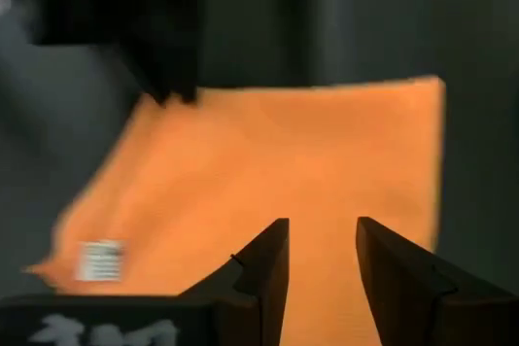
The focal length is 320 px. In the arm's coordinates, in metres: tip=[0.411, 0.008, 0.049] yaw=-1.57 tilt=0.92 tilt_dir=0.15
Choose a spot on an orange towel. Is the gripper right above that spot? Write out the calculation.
Orange towel: pixel (315, 155)
Spot straight below the gripper: (334, 271)
Error right in the image ≈ -0.006 m
Error up in the image ≈ 0.067 m
Image right, in the arm's axes = (cos(yaw), sin(yaw)) = (cos(-1.57), sin(-1.57)) = (0.001, -1.000)
Image up, in the arm's axes = (-sin(yaw), cos(yaw)) = (1.000, 0.001)
Move = error right × image right + error up × image up = -0.006 × (0.001, -1.000) + 0.067 × (1.000, 0.001) = (0.067, 0.006) m
New position = tip + move = (0.411, 0.008) + (0.067, 0.006) = (0.478, 0.014) m
Length of the move = √(0.067² + 0.006²) = 0.067 m
Lined up (within 0.02 m)? 0.067 ≥ 0.02, so no
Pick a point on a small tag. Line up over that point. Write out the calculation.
Small tag: pixel (101, 253)
Spot straight below the gripper: (334, 271)
Error right in the image ≈ -0.133 m
Error up in the image ≈ 0.015 m
Image right, in the arm's axes = (cos(yaw), sin(yaw)) = (cos(-1.57), sin(-1.57)) = (0.001, -1.000)
Image up, in the arm's axes = (-sin(yaw), cos(yaw)) = (1.000, 0.001)
Move = error right × image right + error up × image up = -0.133 × (0.001, -1.000) + 0.015 × (1.000, 0.001) = (0.015, 0.133) m
New position = tip + move = (0.411, 0.008) + (0.015, 0.133) = (0.426, 0.141) m
Length of the move = √(0.015² + 0.133²) = 0.134 m
Lined up already (within 0.02 m)? 0.134 ≥ 0.02, so no
